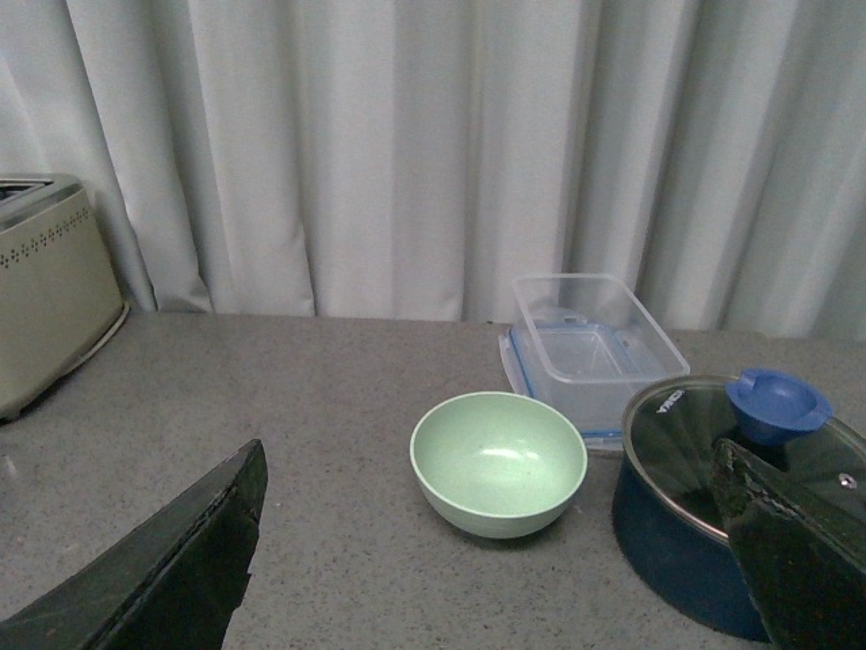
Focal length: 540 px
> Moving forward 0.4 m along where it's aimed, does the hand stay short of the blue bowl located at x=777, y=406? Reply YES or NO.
NO
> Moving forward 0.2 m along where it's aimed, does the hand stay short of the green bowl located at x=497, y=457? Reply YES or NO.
YES
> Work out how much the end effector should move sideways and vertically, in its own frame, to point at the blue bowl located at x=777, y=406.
The in-plane displacement from the gripper axis to the blue bowl located at x=777, y=406 amounts to 0.212 m to the right and 0.144 m down.
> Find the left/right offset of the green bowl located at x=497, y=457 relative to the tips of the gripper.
The lateral move that lines the hand up with the green bowl located at x=497, y=457 is 0.047 m to the right.
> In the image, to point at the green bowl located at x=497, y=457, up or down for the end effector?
In image space, the end effector points at the green bowl located at x=497, y=457 after moving down.
